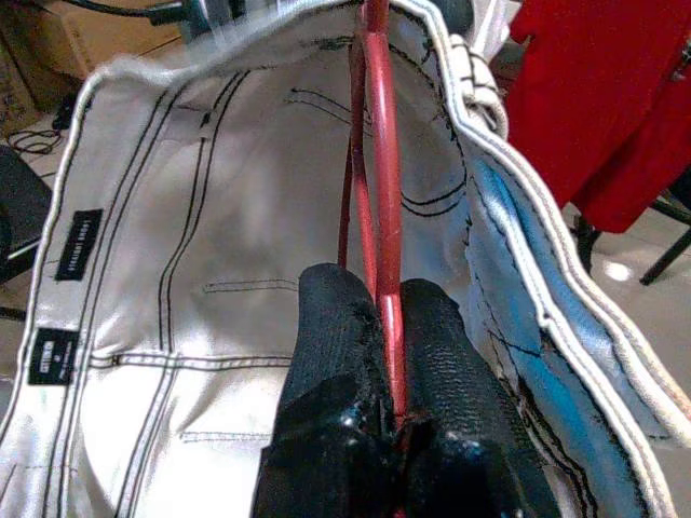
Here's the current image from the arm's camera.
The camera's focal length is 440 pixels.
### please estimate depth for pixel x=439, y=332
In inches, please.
Measured from the camera, pixel x=439, y=332 is 2.8 inches away.

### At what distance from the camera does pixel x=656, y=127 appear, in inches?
The range from the camera to pixel x=656, y=127 is 34.7 inches.

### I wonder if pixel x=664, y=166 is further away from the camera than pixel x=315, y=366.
yes

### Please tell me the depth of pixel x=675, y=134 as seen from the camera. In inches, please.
The depth at pixel x=675, y=134 is 34.2 inches.

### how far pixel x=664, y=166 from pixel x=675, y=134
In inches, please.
A string stretched from pixel x=664, y=166 to pixel x=675, y=134 would measure 2.6 inches.

